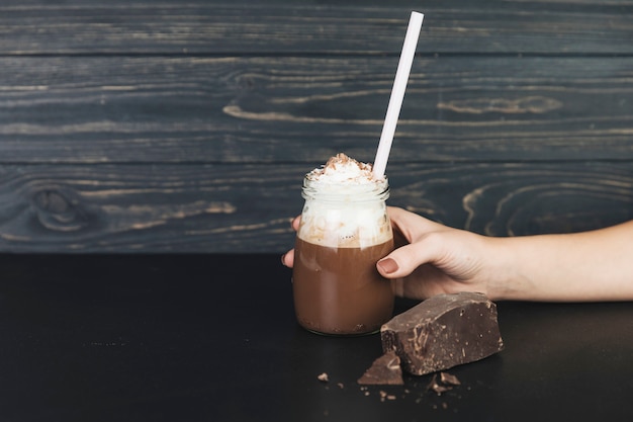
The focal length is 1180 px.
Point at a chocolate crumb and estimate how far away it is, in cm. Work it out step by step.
Position in the image: (384, 371)
Edges: (358, 383), (399, 364)
Span in pixels = √((399 − 358)² + (383 − 364)²) = 45 px
Physical span ≈ 3.1 cm
Depth = focal length × physical span ÷ span in pixels = 1180 × 3.1 ÷ 45 = 81.3 cm
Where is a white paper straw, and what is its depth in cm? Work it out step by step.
Position in the image: (397, 94)
Edges: (377, 177), (418, 13)
Span in pixels = √((418 − 377)² + (177 − 13)²) = 169 px
Physical span ≈ 12.4 cm
Depth = focal length × physical span ÷ span in pixels = 1180 × 12.4 ÷ 169 = 86.6 cm
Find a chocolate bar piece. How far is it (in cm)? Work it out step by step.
Position in the image: (443, 333)
Edges: (382, 346), (496, 321)
Span in pixels = √((496 − 382)² + (346 − 321)²) = 117 px
Physical span ≈ 8.2 cm
Depth = focal length × physical span ÷ span in pixels = 1180 × 8.2 ÷ 117 = 82.7 cm
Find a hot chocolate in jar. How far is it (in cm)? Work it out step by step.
Position in the image: (343, 251)
Edges: (341, 334), (345, 156)
Span in pixels = √((345 − 341)² + (334 − 156)²) = 178 px
Physical span ≈ 13.2 cm
Depth = focal length × physical span ÷ span in pixels = 1180 × 13.2 ÷ 178 = 87.5 cm
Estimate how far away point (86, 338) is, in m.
0.892
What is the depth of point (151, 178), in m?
1.176
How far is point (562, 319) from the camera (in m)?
0.929
